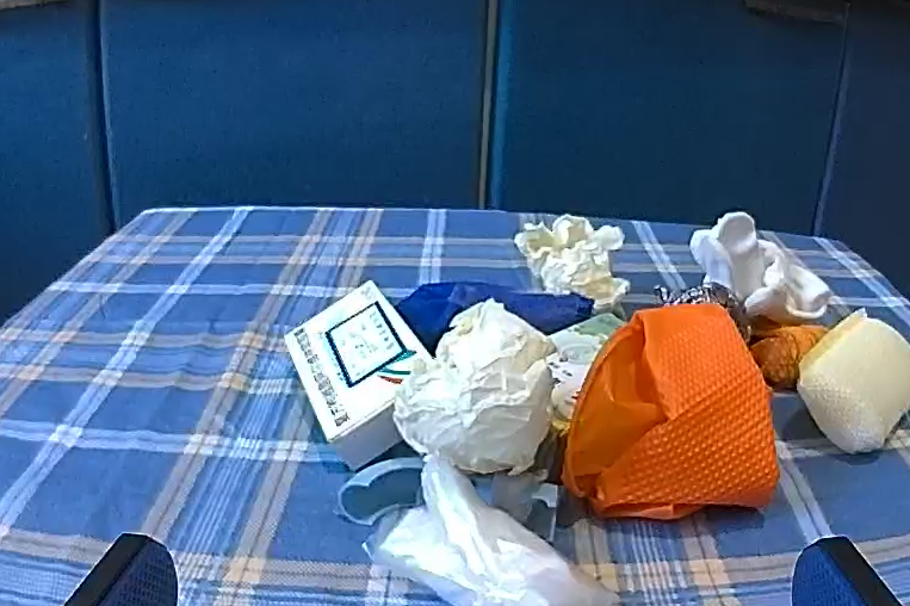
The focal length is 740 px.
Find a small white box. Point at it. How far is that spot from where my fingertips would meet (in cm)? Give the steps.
Where the fingertips would meet: at (489, 519), depth ≈ 13.1 cm
Small white box: at (352, 354), depth ≈ 30.1 cm
Forward = object depth - fingertip depth = 30.1 - 13.1 = 17.0 cm
Right of the fingertips ≈ -5.7 cm
Down from the fingertips ≈ -2.3 cm
Total distance = sqrt(forward^2 + right^2 + down^2) = sqrt(17.0^2 + (-5.7)^2 + (-2.3)^2) = 18.1 cm
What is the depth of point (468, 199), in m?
0.758
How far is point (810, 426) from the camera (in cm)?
30.9
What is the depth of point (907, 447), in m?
0.293
